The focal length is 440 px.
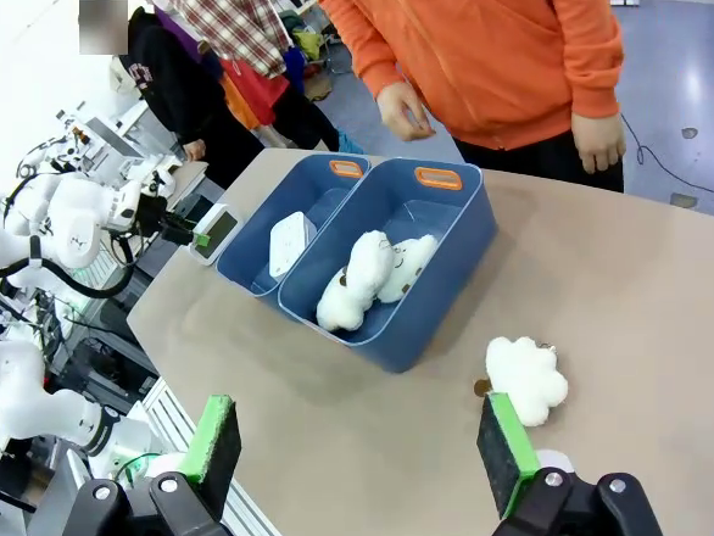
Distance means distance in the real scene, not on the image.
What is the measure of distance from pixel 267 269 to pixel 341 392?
0.32m

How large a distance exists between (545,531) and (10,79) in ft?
13.04

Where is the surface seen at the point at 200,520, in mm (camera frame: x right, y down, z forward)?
(-31, 50, 74)

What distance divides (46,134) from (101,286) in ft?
6.96

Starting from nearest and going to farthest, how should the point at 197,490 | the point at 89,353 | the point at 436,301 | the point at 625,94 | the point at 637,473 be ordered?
1. the point at 197,490
2. the point at 637,473
3. the point at 436,301
4. the point at 625,94
5. the point at 89,353

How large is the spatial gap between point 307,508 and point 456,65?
25.19 inches

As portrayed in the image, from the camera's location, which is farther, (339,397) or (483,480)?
(339,397)

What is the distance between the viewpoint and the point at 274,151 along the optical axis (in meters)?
1.13

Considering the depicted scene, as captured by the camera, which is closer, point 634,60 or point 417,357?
point 417,357

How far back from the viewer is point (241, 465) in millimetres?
569

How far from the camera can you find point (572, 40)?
48.1 centimetres

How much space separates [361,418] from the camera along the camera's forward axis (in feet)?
1.71

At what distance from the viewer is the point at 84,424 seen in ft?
2.57

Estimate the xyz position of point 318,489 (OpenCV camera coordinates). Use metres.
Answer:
(-0.045, 0.267, 0.488)

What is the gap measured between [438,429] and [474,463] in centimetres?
6.0

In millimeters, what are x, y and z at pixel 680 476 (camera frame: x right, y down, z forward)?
(299, 186, 294)

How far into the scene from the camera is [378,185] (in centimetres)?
67.1

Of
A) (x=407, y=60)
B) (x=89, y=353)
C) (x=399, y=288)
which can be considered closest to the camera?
(x=399, y=288)

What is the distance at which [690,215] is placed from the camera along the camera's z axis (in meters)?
0.44

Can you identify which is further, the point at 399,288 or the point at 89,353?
the point at 89,353

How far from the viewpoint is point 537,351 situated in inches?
16.65

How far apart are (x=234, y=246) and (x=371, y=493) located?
48.0cm

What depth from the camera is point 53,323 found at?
185.4cm
